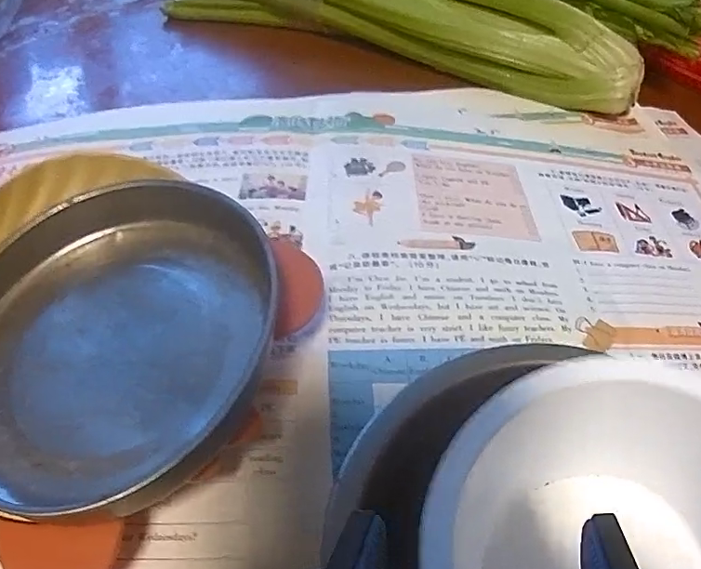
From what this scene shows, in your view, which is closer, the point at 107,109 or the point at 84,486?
the point at 84,486

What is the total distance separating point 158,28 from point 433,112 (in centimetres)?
27.2

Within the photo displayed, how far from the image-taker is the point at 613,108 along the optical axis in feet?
1.20

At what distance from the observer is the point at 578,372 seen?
0.428 feet

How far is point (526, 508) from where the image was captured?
146mm

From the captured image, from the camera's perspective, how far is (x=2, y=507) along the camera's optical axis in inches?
5.44

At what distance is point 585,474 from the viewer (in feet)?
0.49

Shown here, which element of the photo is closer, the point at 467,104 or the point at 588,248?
the point at 588,248

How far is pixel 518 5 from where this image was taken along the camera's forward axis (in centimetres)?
36.7

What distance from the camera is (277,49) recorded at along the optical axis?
418 millimetres

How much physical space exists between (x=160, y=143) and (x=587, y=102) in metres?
0.28

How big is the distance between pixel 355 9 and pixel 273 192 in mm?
192

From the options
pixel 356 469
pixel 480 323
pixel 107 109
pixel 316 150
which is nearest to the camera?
pixel 356 469

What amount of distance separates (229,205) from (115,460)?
98 mm

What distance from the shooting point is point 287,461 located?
7.65 inches

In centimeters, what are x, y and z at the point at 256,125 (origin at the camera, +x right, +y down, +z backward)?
(-6.0, -9.6, -33.6)

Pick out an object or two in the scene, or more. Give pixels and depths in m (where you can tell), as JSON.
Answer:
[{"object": "white bowl", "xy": [640, 552]}, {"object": "steel plate", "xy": [100, 348], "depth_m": 0.197}, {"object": "dark pan", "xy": [398, 478], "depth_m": 0.149}]

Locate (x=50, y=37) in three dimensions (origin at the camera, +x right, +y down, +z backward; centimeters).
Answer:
(-29.5, -23.9, -45.7)
